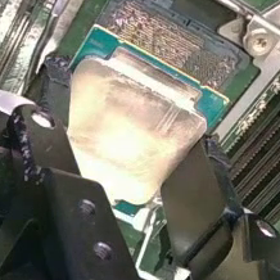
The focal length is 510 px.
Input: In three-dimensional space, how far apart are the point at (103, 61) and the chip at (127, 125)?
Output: My estimate is 2 centimeters.
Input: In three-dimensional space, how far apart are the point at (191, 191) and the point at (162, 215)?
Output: My estimate is 7 centimeters.
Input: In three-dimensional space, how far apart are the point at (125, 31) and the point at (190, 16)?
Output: My estimate is 2 centimeters.
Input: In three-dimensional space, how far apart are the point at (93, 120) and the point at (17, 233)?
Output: My estimate is 6 centimeters.
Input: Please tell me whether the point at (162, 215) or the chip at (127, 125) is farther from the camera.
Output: It would be the point at (162, 215).
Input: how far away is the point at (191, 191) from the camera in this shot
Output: The point at (191, 191) sits about 14 centimeters away.
